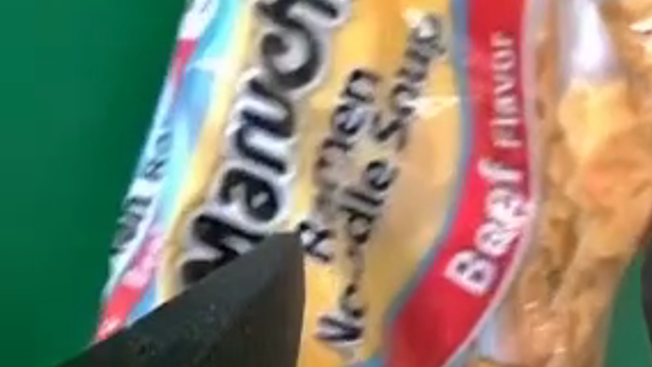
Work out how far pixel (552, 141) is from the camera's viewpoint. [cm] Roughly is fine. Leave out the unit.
15

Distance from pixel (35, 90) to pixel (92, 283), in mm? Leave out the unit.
39

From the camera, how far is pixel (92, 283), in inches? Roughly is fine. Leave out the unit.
6

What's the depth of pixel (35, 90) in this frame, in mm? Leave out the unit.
150

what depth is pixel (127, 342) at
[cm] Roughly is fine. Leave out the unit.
7

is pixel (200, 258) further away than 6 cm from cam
yep

